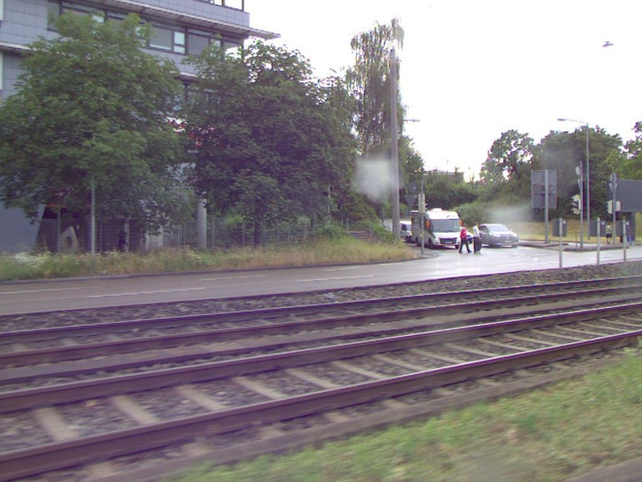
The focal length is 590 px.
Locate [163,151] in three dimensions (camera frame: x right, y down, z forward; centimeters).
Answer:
(-604, -328, 2216)

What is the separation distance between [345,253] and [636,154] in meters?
59.2

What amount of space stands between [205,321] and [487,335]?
4.25 metres

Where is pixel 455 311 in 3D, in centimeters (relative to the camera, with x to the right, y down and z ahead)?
(212, 107, 973)

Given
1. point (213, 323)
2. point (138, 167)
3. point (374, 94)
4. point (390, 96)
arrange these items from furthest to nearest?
1. point (374, 94)
2. point (390, 96)
3. point (138, 167)
4. point (213, 323)

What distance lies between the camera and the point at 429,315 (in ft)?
30.7

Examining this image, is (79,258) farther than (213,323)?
Yes

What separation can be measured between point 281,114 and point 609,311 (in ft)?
59.4

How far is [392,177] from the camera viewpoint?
4215 centimetres

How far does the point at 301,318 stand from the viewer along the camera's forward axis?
910cm

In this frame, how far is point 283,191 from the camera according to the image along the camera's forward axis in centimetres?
2590

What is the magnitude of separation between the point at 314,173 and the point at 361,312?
17207 millimetres

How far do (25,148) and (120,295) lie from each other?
1339 centimetres

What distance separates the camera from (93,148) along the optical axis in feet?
62.2

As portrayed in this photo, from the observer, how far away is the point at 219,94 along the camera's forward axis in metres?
27.6

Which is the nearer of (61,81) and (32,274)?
(32,274)

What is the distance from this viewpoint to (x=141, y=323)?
9.07 m

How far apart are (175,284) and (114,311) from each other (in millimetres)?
4874

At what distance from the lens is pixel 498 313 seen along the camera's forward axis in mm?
10196

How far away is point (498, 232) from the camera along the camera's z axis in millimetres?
45477

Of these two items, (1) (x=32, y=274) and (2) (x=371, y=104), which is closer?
(1) (x=32, y=274)

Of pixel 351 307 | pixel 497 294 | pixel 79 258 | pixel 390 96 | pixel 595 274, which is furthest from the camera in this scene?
pixel 390 96

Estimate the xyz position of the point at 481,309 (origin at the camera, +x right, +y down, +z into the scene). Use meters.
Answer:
(2.61, 1.08, 10.08)
